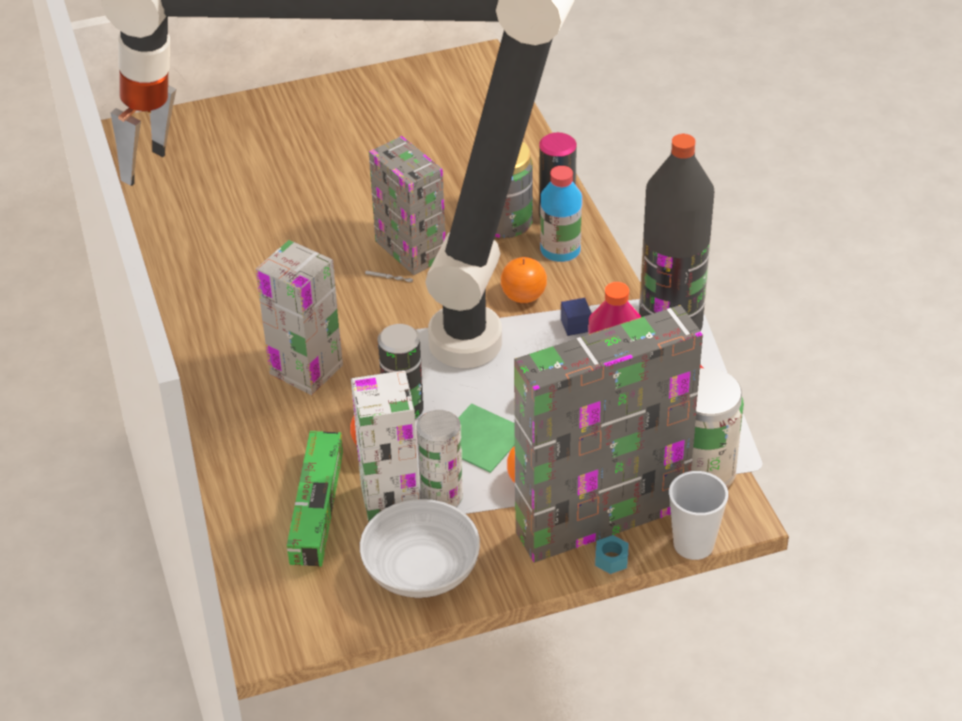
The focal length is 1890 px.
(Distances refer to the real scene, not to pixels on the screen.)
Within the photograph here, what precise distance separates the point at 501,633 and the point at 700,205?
97.4 cm

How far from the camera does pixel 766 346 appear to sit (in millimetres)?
3553

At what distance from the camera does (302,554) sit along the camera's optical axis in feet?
7.46

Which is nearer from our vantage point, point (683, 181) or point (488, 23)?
point (683, 181)

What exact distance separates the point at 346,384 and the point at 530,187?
15.97 inches

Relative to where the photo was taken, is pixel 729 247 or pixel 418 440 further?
pixel 729 247

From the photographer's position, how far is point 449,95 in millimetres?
2964

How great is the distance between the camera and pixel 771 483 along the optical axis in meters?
3.31

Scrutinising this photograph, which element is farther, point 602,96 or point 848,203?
point 602,96

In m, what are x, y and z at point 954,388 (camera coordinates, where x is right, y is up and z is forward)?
(0.867, -0.051, 3.467)

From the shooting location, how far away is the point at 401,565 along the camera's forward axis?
7.488 feet

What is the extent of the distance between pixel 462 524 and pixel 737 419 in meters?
0.35

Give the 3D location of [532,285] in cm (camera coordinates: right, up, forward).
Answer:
(7.0, 10.2, 258.0)

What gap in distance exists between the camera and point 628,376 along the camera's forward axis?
212.9 cm

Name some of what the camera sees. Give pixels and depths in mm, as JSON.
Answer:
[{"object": "cup", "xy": [696, 513], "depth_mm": 2216}, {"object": "cube", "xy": [575, 316], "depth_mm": 2545}]

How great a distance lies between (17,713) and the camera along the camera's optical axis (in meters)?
2.99

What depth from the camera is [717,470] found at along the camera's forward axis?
2.32 meters

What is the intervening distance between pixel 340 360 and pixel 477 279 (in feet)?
0.77
